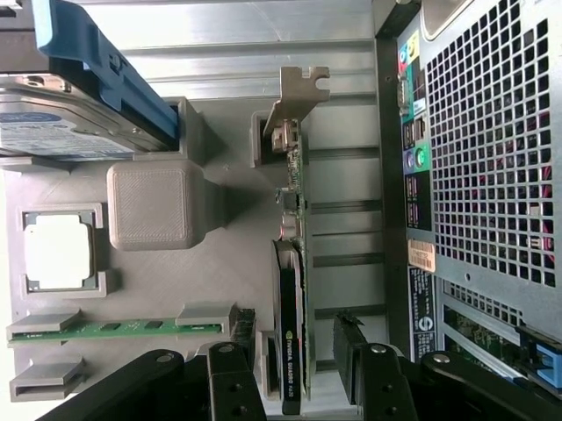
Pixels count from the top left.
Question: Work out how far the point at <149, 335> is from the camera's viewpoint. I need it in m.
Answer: 0.22 meters

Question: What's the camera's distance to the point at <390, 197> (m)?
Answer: 0.24 meters

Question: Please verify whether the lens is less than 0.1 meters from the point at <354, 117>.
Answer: no

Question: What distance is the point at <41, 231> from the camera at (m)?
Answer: 0.23 meters

